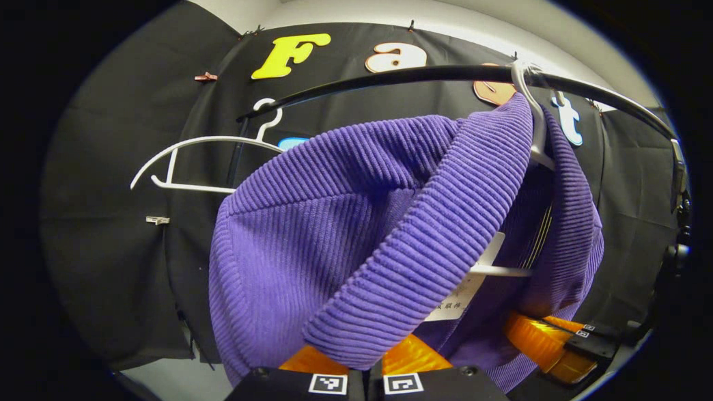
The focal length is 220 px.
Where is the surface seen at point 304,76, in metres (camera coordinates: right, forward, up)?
(-0.188, 0.652, 0.507)

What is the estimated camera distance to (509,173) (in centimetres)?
7.1

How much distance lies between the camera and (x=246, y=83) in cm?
68.5

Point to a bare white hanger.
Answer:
(199, 164)

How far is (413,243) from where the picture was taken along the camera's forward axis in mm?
68

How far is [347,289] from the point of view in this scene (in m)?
0.07

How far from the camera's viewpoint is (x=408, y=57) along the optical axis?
0.61m

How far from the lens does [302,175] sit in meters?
0.10

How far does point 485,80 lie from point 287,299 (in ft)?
0.75

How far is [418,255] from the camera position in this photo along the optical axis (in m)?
0.07

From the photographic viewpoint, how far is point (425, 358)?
0.07 meters

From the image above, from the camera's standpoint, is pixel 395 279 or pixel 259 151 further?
pixel 259 151

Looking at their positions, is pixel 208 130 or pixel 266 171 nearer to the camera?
pixel 266 171

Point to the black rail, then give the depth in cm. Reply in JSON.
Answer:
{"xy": [405, 78], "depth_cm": 17.4}

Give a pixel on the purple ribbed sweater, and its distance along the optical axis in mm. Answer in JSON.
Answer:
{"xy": [309, 239], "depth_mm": 101}

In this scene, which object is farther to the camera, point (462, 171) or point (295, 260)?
point (295, 260)

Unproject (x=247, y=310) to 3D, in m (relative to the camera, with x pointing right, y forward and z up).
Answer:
(-0.059, 0.092, -0.065)

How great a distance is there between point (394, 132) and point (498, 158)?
4.8cm

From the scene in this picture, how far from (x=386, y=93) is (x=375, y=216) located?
0.66 m

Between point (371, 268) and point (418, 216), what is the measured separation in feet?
0.08
